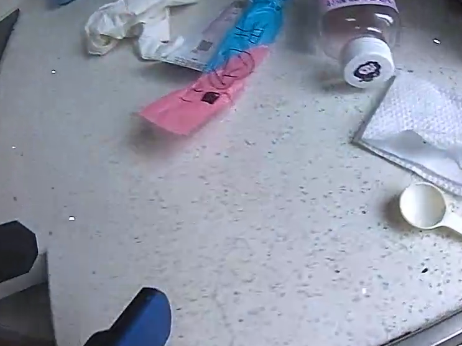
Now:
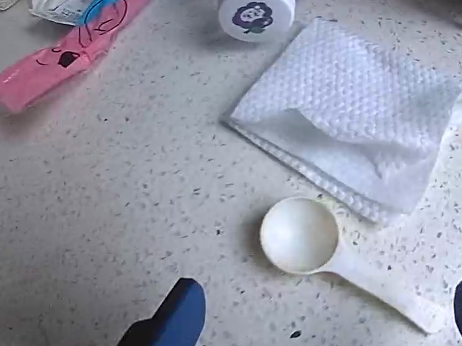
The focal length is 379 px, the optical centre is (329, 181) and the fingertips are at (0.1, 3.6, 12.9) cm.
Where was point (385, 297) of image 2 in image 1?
out of view
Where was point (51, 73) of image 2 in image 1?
[200, 108]
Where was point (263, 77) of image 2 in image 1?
[377, 111]
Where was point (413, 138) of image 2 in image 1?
out of view
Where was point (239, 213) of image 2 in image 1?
[376, 199]
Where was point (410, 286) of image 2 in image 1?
out of view
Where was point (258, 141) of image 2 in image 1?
[381, 153]
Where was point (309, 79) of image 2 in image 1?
[408, 112]
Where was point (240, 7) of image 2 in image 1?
[360, 64]
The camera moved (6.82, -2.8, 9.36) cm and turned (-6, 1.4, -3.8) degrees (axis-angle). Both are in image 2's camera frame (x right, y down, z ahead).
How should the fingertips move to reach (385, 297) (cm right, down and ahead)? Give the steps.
In image 1: out of view, so can't triangulate
Depth by eye ≈ 15.3 cm
Right of the camera ≈ 2.3 cm
Down from the camera ≈ 4.9 cm
From the fingertips = (right, down, depth) - fingertips = (2.3, 4.9, 15.3) - (0.1, 3.6, 12.9) = (2.2, 1.3, 2.4) cm
Is that point where the fingertips would close? no
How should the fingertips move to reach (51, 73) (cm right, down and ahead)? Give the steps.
In image 1: (200, 108)
Lens distortion: too large to triangulate
Depth by eye ≈ 17.1 cm
Right of the camera ≈ -16.3 cm
Down from the camera ≈ -6.3 cm
From the fingertips = (right, down, depth) - fingertips = (-16.3, -6.3, 17.1) - (0.1, 3.6, 12.9) = (-16.4, -9.9, 4.2) cm
Is that point where the fingertips would close? no
